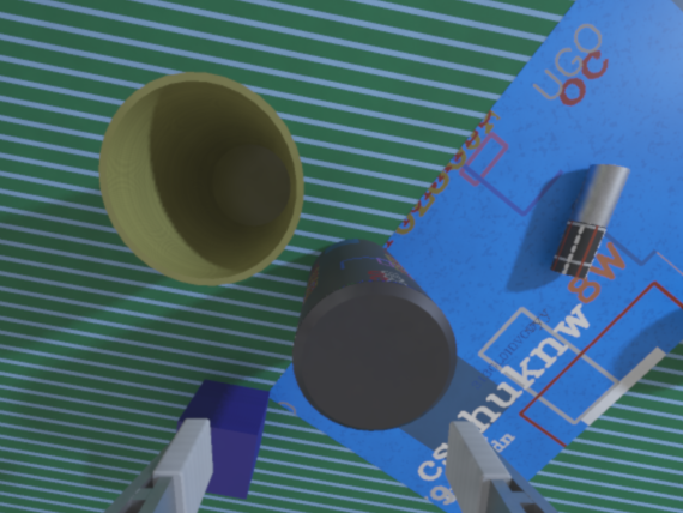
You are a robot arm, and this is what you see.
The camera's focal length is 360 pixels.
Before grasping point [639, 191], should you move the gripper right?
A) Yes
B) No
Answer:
A) Yes
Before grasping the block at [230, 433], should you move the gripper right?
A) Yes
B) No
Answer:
B) No
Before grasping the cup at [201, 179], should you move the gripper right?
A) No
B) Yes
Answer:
A) No
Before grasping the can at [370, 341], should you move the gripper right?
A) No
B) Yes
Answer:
B) Yes
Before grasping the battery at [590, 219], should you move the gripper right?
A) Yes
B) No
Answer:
A) Yes
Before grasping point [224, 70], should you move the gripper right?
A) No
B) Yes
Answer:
A) No
